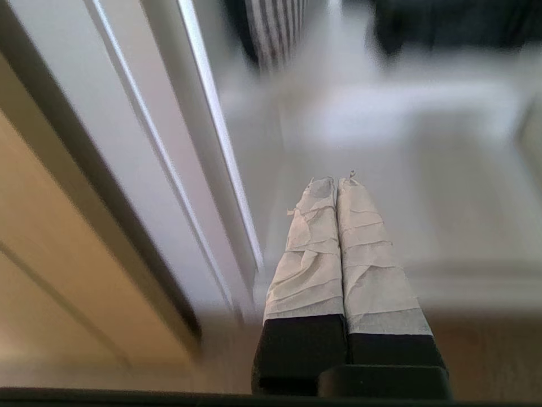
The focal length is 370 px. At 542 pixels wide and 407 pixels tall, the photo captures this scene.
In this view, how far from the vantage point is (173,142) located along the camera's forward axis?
1.608 ft

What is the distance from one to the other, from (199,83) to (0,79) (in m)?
0.247

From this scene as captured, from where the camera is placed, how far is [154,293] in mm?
598

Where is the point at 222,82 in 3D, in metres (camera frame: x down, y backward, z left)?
(-0.185, -0.575, 0.074)

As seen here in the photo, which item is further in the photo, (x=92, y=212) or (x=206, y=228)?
(x=206, y=228)

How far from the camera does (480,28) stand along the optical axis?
1.715 ft

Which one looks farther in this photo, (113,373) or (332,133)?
(332,133)

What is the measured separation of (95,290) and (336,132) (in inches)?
32.96

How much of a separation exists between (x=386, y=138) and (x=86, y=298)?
93.1 cm

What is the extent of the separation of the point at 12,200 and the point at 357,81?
0.466 metres

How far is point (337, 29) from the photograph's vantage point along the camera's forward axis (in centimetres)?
69.3

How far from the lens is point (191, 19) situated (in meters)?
0.472

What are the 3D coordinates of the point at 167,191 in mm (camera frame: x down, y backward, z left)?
(-17, -539, 146)

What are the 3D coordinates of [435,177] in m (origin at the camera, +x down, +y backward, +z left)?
(-0.074, -1.004, -0.462)

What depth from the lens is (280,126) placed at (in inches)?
45.50

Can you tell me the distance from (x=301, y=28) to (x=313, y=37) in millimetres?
48

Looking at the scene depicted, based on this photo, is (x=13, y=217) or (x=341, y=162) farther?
(x=341, y=162)

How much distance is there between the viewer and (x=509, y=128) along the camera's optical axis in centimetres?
108.0

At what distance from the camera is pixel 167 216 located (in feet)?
1.907

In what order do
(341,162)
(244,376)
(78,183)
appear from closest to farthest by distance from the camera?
(78,183) → (244,376) → (341,162)

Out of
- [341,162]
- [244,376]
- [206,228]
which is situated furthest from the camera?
[341,162]

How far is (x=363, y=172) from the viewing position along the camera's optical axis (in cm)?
105.4

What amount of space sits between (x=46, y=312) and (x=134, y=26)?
1.636 ft
